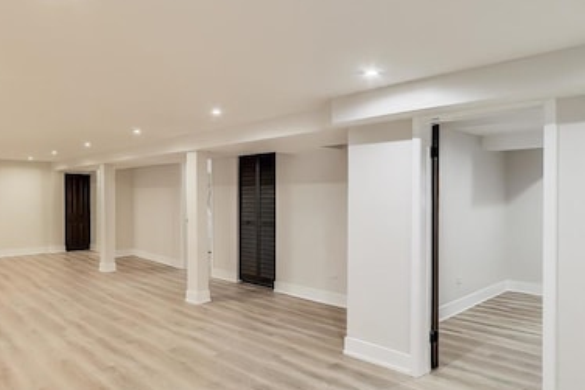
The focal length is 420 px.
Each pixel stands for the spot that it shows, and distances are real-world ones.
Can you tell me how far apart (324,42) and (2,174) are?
10.4 meters

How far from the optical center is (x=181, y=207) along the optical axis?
28.9 ft

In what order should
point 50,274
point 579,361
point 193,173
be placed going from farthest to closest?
point 50,274
point 193,173
point 579,361

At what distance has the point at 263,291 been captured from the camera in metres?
6.80

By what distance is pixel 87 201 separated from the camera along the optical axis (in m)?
11.2

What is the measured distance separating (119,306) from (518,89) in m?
5.32

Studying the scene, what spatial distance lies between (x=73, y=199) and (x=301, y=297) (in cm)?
762

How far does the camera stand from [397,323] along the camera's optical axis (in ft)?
12.6

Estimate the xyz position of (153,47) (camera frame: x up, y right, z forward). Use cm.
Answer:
(92, -88, 257)

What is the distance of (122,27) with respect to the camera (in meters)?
2.25

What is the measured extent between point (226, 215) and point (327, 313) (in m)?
2.92

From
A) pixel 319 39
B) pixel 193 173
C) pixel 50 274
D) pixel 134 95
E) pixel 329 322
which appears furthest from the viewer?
pixel 50 274

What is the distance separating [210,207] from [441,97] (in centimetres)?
550

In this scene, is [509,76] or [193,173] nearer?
[509,76]

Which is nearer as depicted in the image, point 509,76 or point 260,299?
point 509,76

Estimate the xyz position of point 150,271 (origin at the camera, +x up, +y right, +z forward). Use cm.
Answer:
(-156, -294, 840)

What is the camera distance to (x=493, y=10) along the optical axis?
7.10 feet

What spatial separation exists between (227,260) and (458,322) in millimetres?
4018

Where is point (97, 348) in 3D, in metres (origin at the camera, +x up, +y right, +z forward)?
(-1.55, -1.98, 4.10)

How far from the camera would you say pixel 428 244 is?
12.5 feet

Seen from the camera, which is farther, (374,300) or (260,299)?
(260,299)

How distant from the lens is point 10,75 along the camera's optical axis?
122 inches

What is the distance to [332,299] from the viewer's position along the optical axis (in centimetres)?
604
